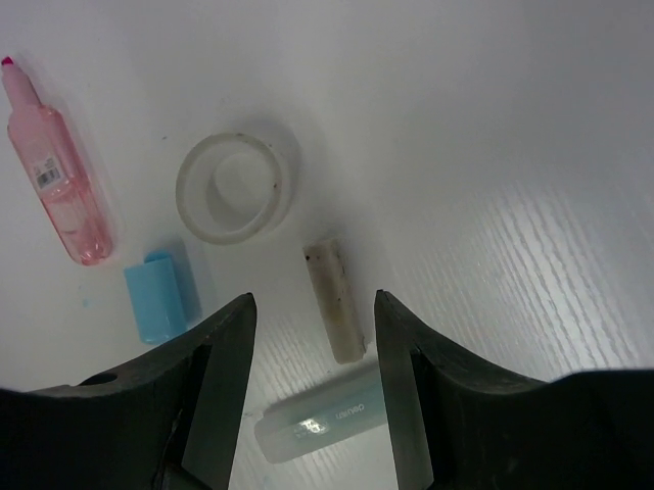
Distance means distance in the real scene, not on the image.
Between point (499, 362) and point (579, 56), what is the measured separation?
5.13 inches

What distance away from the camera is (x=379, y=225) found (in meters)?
0.181

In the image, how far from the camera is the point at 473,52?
167 millimetres

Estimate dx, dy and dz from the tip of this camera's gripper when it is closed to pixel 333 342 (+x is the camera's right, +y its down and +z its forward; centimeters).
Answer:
(0.7, 2.3, 3.0)

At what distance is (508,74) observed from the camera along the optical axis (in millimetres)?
165

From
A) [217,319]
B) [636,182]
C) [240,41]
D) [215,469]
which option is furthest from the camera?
[240,41]

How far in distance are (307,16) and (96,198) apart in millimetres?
139

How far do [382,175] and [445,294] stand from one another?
0.195 feet

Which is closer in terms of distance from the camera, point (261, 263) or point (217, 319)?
point (217, 319)

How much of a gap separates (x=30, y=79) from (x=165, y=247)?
0.117 meters

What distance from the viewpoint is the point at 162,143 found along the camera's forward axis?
19.8 centimetres

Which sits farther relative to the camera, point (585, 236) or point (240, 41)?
point (240, 41)

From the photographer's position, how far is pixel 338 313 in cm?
17.6

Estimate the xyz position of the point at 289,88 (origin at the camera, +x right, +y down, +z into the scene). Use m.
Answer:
(-0.018, -0.073, 0.183)

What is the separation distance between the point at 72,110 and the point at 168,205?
7.3cm

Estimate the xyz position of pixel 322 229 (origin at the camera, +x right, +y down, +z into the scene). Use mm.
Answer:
(-3, -9, 186)

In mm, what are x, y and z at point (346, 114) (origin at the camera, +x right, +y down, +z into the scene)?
(8, -59, 179)

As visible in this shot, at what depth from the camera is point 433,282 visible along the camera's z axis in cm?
17.8

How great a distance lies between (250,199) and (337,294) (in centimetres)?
6.1

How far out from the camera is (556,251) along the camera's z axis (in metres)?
0.167

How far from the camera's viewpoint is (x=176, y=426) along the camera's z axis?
0.072 m

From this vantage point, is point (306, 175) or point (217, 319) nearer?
point (217, 319)

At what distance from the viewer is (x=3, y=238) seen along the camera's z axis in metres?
0.222

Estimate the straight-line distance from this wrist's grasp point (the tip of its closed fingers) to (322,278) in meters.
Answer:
0.028

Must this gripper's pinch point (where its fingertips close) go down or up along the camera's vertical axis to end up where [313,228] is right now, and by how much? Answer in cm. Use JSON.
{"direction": "up", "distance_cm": 2.8}

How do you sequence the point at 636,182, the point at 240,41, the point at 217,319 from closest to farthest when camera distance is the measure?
the point at 217,319, the point at 636,182, the point at 240,41

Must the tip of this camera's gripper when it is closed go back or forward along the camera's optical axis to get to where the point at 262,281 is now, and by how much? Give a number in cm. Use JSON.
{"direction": "forward", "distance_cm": 4.5}
